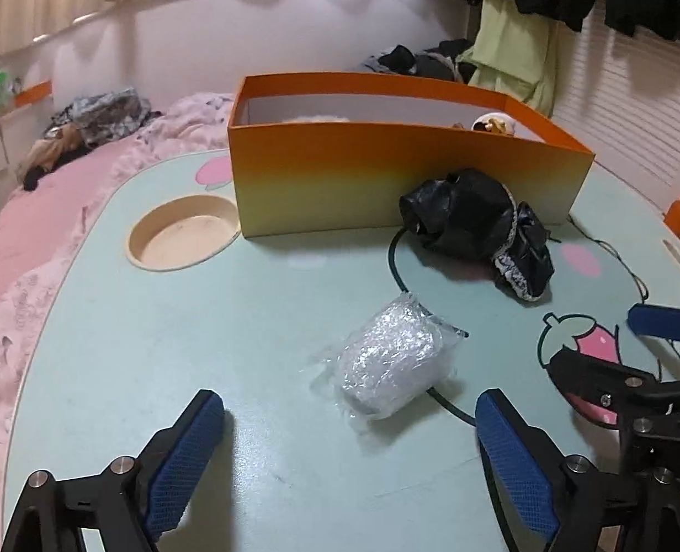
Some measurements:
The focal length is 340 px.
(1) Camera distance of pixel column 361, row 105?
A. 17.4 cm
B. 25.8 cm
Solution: B.
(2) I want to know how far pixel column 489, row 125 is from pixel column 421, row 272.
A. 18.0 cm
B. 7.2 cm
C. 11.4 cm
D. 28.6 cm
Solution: C.
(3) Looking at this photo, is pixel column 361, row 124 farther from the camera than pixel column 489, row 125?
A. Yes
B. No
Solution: B.
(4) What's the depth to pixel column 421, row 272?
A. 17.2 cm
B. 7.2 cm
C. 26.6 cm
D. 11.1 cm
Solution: A.
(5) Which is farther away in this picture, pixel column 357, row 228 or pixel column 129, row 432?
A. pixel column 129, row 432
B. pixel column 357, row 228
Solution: B.
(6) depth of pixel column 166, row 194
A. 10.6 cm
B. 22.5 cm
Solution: B.
